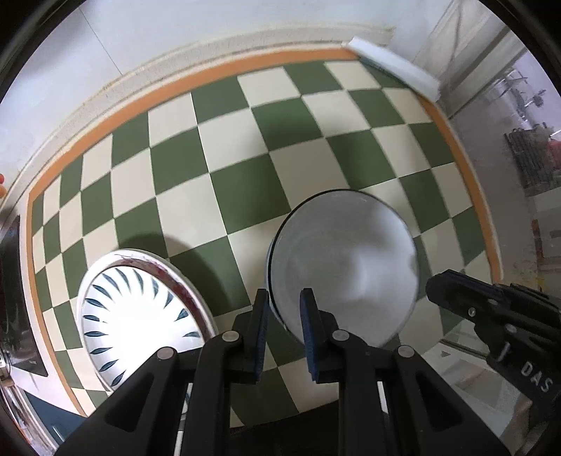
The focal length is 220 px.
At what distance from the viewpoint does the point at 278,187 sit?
232 mm

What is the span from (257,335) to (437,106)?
47.6 centimetres

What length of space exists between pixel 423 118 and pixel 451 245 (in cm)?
21.8

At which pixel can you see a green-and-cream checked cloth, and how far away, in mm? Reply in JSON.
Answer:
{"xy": [245, 182], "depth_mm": 231}

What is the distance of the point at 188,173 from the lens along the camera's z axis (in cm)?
22.9

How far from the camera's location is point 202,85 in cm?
24.6

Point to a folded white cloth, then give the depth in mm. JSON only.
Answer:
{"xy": [396, 70], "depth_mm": 270}

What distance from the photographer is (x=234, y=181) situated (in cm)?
23.0

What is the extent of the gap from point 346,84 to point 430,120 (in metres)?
0.164

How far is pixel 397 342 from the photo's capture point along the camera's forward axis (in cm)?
22.0

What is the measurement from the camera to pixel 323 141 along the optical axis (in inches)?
9.60

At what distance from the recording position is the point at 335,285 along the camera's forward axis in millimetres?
185

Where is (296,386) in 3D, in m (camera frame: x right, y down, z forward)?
(0.016, 0.169, 0.204)

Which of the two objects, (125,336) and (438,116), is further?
(438,116)

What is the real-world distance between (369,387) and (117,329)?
26.9 cm

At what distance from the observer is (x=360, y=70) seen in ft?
0.881

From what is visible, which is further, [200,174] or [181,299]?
[200,174]

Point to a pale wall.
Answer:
(175, 31)

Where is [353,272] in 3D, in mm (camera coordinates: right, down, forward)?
(63, 29, 185)

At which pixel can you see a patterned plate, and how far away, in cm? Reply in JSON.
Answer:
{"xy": [140, 315], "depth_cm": 18.7}

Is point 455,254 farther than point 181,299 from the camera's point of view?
Yes

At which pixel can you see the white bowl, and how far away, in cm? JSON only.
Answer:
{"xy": [346, 266], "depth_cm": 18.5}
